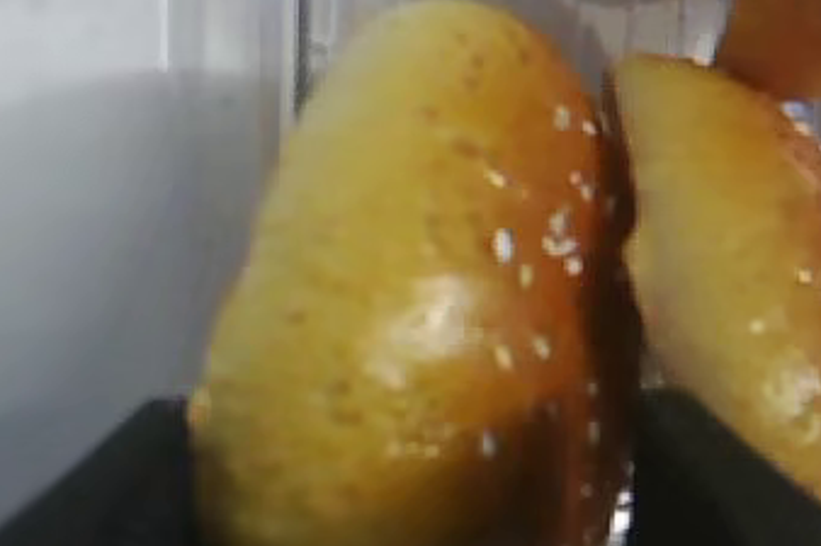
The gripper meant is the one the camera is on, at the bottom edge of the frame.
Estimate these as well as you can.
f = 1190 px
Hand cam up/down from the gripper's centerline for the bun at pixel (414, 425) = up
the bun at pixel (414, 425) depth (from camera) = 11 cm
